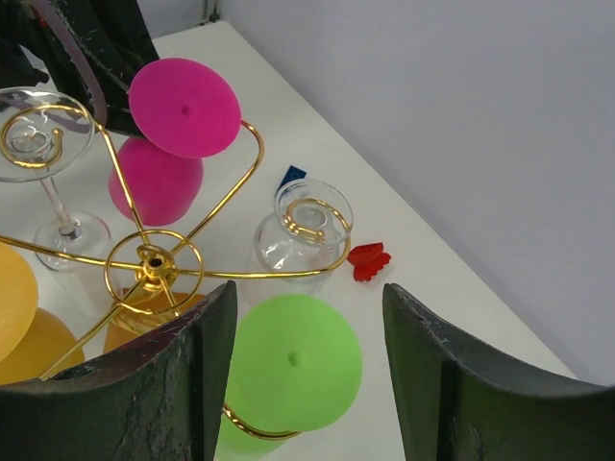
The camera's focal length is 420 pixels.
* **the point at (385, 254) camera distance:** 0.657 m
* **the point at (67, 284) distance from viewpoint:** 0.538 m
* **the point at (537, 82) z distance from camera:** 0.527 m
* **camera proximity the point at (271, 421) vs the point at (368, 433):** the point at (271, 421)
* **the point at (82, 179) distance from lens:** 0.618 m
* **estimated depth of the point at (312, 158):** 0.760 m
